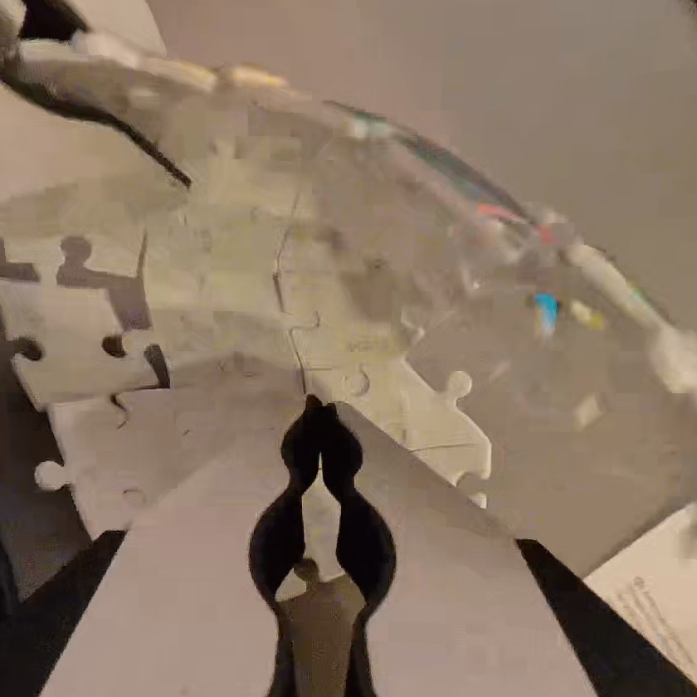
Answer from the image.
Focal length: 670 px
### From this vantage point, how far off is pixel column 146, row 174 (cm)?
11.1 centimetres

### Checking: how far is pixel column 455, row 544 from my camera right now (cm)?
9.1 centimetres

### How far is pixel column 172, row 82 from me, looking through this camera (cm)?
9.2 centimetres

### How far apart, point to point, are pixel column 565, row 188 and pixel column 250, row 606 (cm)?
15.7 centimetres

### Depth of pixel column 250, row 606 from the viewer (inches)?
3.1 inches

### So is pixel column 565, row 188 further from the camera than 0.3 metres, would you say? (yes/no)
no

